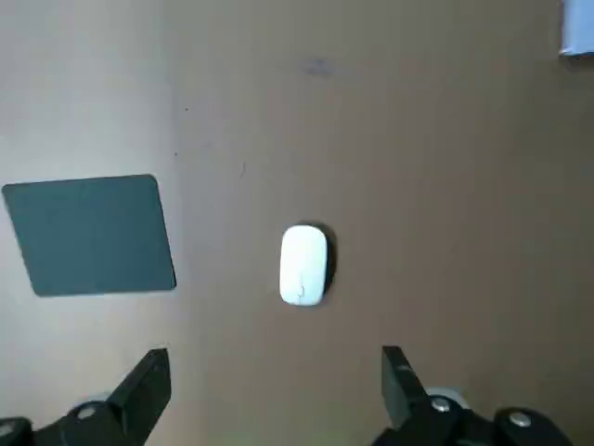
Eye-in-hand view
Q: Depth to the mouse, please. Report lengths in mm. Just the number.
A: 456
